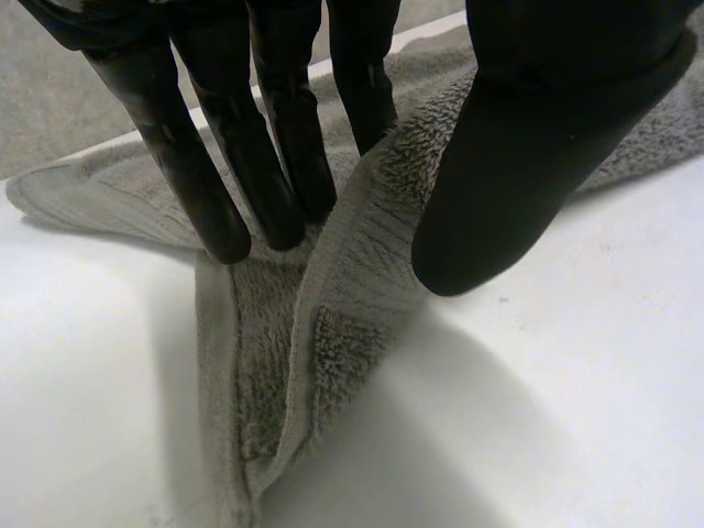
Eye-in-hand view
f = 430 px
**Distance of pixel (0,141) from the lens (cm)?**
50.8 cm

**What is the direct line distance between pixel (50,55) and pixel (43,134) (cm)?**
9.2 cm

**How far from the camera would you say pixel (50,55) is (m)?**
0.497 m

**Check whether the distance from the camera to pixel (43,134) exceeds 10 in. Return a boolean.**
true

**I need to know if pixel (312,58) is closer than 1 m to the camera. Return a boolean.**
true

